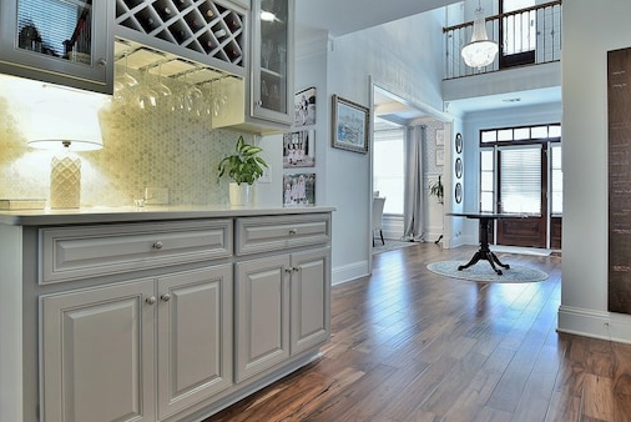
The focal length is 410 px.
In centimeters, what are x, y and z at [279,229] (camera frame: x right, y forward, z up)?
(-18, 209, -9)

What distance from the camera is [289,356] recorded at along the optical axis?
2.18 m

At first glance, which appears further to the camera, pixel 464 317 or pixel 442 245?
pixel 442 245

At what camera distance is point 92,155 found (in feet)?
6.30

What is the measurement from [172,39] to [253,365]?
156 cm

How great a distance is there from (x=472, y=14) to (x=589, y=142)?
6.04m

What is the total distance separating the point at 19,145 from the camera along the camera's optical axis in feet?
5.68

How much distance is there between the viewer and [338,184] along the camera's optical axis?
14.9 feet

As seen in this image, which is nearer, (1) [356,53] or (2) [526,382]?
(2) [526,382]

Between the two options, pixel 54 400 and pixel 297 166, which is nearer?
pixel 54 400

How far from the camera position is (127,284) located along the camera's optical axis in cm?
149

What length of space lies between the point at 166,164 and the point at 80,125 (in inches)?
22.2

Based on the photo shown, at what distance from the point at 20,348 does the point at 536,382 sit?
7.39ft

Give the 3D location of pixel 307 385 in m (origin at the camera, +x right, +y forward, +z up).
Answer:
(-0.04, 2.14, -0.88)

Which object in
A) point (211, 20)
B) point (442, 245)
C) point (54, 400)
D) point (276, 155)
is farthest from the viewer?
point (442, 245)

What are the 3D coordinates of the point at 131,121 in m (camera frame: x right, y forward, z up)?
(-0.91, 2.05, 0.44)

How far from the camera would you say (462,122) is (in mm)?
7930

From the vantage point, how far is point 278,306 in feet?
6.89

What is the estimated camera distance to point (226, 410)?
1.91 meters

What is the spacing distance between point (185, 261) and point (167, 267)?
0.08 metres

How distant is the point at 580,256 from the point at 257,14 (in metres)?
2.70

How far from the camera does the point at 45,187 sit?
1790mm

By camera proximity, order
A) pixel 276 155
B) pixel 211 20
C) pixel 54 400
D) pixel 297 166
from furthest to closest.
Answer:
1. pixel 297 166
2. pixel 276 155
3. pixel 211 20
4. pixel 54 400
